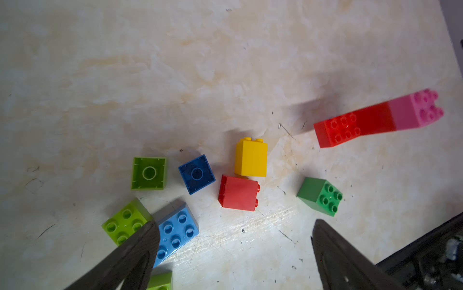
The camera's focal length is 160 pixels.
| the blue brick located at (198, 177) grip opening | 3.2 centimeters. |
